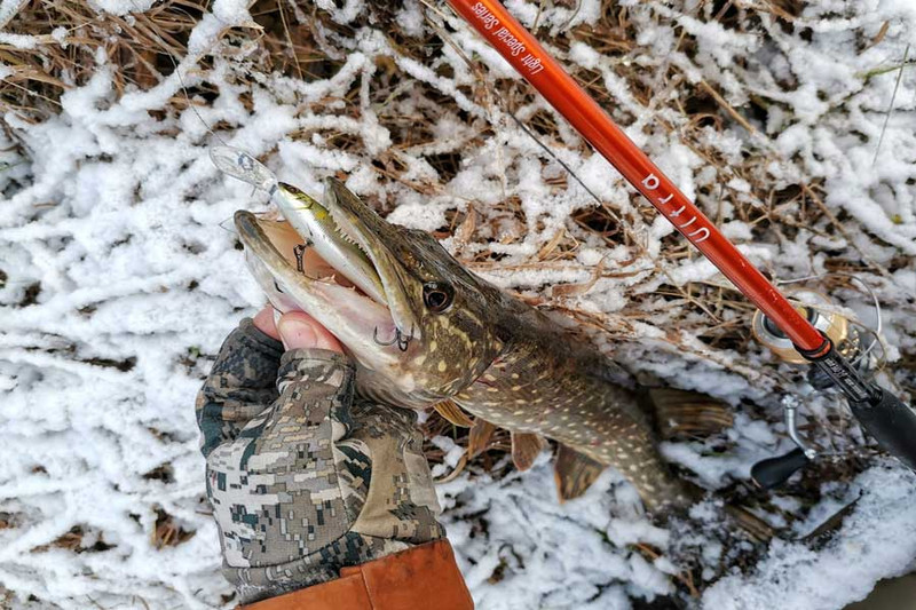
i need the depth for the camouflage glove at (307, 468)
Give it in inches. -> 12 inches.
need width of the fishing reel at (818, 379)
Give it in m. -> 0.07 meters.
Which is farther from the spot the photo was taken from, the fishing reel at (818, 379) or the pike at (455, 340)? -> The fishing reel.
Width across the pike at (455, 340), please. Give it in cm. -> 7 centimeters.
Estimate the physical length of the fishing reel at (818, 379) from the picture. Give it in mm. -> 130 millimeters.
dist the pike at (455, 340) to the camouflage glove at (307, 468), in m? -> 0.09 meters.
